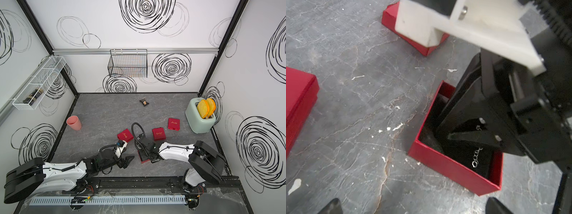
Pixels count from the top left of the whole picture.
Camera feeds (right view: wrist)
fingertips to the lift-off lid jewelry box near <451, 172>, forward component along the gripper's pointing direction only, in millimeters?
About 57 millimeters.
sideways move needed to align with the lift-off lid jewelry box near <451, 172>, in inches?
Right by 1.4 inches.
